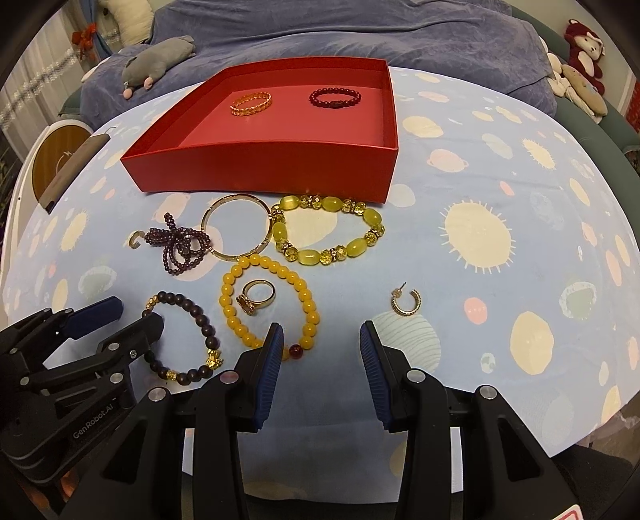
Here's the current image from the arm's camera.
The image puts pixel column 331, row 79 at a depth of 10.9 inches.
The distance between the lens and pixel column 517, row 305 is 5.3 inches.
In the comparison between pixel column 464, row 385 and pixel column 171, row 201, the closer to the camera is pixel column 464, row 385.
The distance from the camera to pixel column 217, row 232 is 6.8 inches.
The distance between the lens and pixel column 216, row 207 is 7.3 inches.
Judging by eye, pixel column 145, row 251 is 6.8 inches from the camera.
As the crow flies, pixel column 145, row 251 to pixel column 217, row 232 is 2.9 inches.
